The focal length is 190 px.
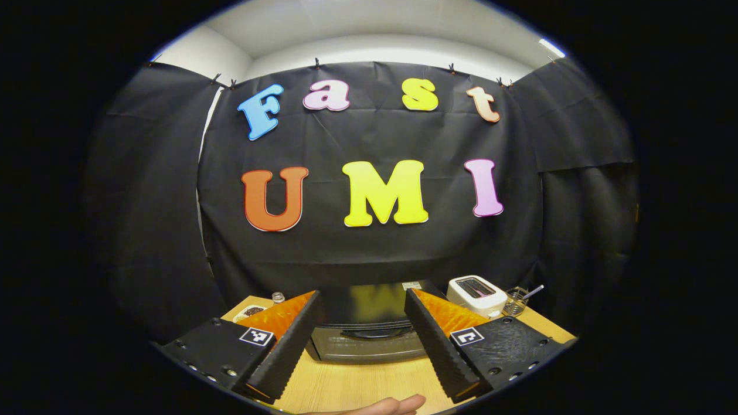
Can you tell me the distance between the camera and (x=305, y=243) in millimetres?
674

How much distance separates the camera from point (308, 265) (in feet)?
2.190

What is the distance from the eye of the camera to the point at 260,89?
68.4 centimetres

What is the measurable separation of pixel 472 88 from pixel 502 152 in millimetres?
464

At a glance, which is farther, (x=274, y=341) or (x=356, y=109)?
(x=356, y=109)

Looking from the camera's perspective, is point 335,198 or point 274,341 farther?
point 335,198

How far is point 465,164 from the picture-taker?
2.334 feet

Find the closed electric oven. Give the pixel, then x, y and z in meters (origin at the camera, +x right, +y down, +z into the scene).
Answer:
[369,325], at (0.001, 0.243, 0.279)

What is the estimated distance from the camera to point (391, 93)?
0.754m

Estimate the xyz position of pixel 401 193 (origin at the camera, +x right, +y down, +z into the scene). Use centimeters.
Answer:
(12.7, -6.3, 71.3)

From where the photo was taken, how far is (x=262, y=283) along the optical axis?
2.142 feet

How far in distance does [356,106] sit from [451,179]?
1.834 feet

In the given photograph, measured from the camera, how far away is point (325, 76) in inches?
29.19

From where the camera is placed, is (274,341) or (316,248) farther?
(316,248)

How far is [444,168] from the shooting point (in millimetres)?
731

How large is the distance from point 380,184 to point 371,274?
15.33 inches

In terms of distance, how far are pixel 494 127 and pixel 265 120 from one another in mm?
1108

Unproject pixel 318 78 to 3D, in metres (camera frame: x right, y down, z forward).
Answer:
(-0.262, -0.767, 0.732)
